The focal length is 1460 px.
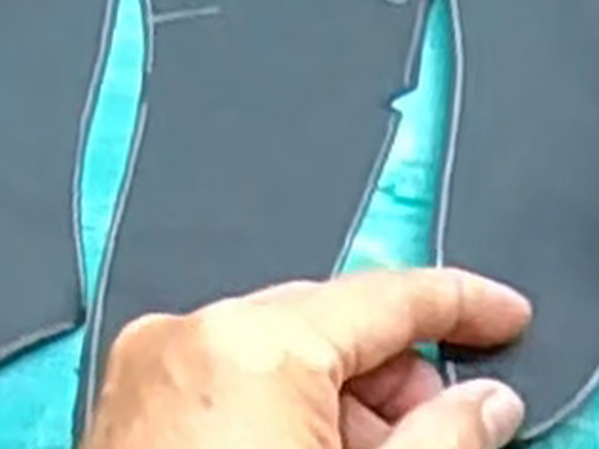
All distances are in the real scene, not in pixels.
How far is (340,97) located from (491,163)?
0.041 metres

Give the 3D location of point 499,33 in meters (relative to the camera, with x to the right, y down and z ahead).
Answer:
(0.050, -0.048, 0.374)

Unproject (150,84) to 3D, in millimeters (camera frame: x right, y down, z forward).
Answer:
(-37, -35, 365)

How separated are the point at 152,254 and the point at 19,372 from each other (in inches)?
1.68

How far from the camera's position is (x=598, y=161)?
0.365 meters

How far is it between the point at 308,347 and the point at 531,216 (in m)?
0.096

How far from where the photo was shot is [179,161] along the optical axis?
35.8 centimetres

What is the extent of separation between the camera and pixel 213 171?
0.360 m

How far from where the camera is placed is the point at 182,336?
278 mm

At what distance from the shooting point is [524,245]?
35.4cm

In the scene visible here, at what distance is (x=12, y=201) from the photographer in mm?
346

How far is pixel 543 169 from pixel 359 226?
4.6cm

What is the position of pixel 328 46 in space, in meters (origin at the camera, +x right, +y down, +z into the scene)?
(0.007, -0.046, 0.377)

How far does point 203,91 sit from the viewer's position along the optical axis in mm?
367

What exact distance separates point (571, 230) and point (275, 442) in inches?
4.65

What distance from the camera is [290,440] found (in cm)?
27.2

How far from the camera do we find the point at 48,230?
1.133ft
